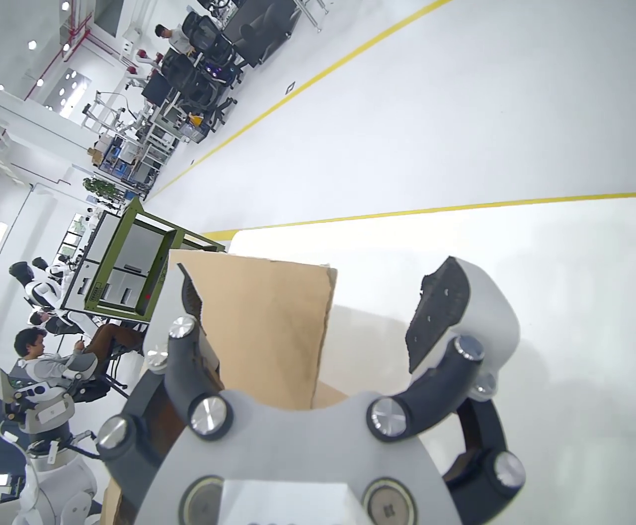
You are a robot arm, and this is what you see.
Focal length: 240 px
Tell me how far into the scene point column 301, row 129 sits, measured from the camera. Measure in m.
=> 1.903
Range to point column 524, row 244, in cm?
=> 20.2
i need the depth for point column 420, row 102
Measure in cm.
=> 111.3
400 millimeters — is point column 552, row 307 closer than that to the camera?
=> yep
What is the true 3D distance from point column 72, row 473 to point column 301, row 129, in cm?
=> 211.4
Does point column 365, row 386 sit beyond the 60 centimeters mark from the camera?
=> nope
